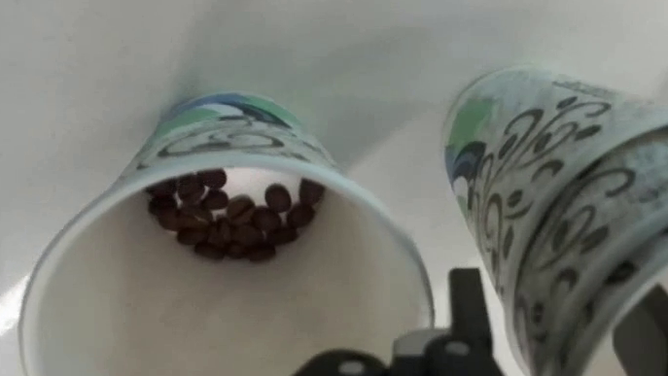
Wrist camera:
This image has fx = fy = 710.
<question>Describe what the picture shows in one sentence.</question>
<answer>A view from above shows a patterned paper cup with some dark brown coffee beans at the bottom, next to stacked cups with a similar design on a pale surface, with dark gripper parts at the lower edge.</answer>
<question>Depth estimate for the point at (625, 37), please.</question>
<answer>26.5cm</answer>
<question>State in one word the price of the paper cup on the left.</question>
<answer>Unknown</answer>
